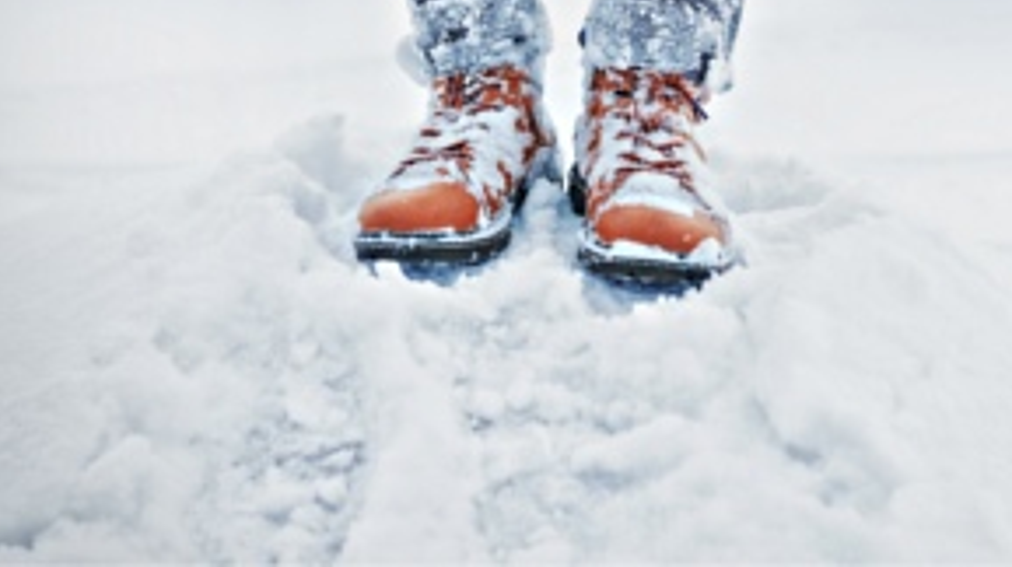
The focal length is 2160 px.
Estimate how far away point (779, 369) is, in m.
1.435
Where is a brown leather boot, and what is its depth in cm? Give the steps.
Pixel: (646, 183)
Endpoints: (625, 71), (667, 281)
Size in the image = sqrt((667 - 625)^2 + (281 - 71)^2) = 214 px
Physical size: about 15.6 cm
Depth = focal length * physical size / size in the image = 2160 * 15.6 / 214 = 157.5 cm
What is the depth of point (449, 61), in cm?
170.2
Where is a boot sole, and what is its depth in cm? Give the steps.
Pixel: (453, 239)
Endpoints: (362, 260), (558, 176)
Size in the image = sqrt((558 - 362)^2 + (260 - 176)^2) = 213 px
Physical size: about 15.4 cm
Depth = focal length * physical size / size in the image = 2160 * 15.4 / 213 = 156.2 cm
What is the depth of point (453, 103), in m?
1.696
